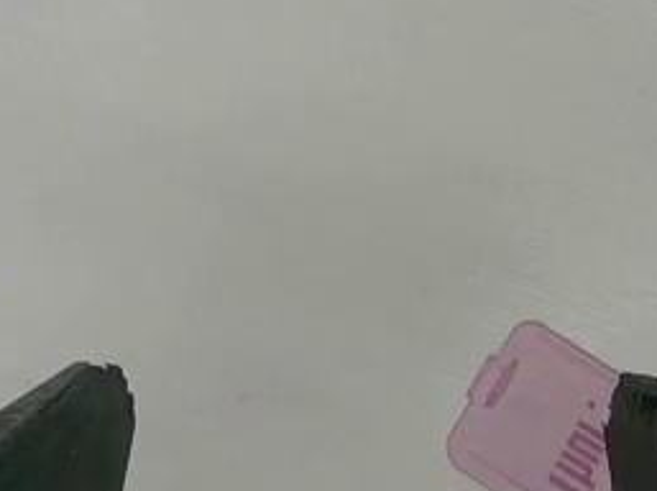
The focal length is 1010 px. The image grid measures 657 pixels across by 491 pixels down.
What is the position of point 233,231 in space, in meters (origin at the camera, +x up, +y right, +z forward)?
(0.005, -0.034, 0.371)

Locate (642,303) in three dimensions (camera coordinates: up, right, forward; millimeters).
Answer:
(-21, 113, 353)

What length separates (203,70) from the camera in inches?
15.77

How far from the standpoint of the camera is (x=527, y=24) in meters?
0.405

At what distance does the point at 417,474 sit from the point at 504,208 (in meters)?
0.104

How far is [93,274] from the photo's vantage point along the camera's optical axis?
365 mm

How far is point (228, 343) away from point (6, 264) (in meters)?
0.087

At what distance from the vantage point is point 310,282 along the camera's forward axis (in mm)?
361

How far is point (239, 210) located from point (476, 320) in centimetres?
9.6

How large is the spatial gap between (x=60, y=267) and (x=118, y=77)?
3.23 inches

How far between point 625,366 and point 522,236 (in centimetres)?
6.0

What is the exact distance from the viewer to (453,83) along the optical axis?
0.394m

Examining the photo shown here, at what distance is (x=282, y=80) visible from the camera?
397 mm

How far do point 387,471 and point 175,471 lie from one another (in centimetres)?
7.0

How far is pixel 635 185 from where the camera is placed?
1.222 ft

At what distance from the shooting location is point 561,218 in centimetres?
36.8

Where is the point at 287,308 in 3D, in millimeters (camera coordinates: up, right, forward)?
(-22, -14, 357)

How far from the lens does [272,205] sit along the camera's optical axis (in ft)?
1.229
